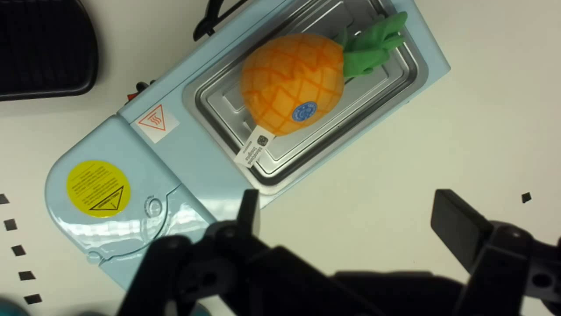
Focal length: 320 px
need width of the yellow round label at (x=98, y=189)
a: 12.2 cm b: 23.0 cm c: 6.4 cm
c: 6.4 cm
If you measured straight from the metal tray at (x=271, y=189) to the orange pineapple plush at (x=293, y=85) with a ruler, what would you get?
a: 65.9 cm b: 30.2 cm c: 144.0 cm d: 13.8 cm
d: 13.8 cm
